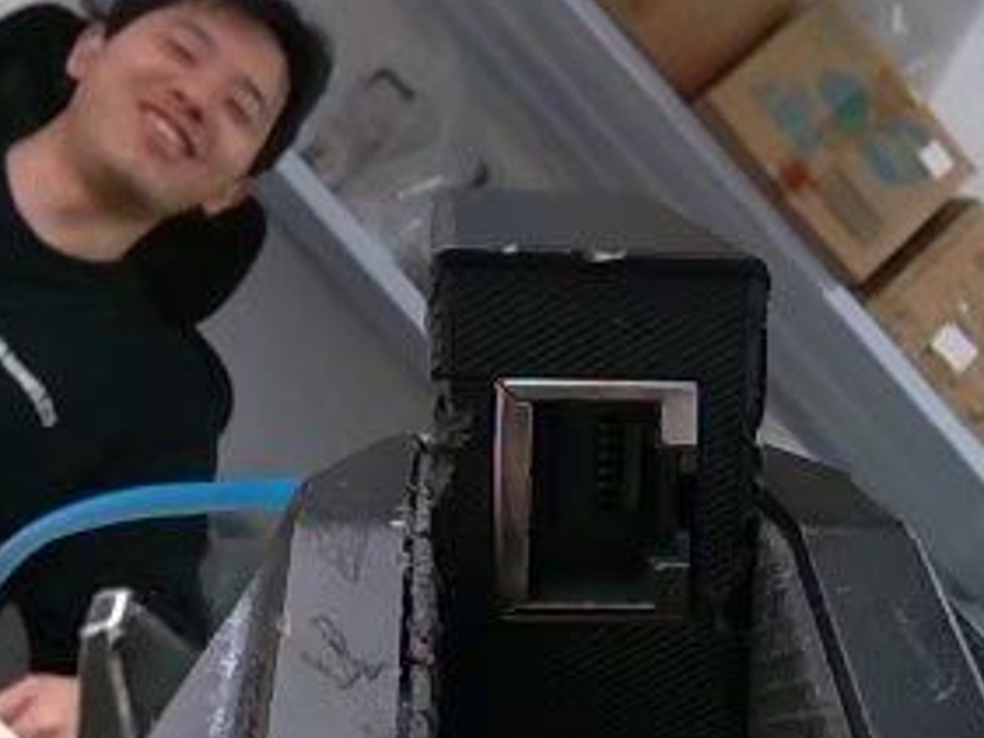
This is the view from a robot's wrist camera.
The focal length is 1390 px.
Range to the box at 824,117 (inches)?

56.2 inches.

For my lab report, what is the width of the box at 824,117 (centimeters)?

25.0 centimeters.

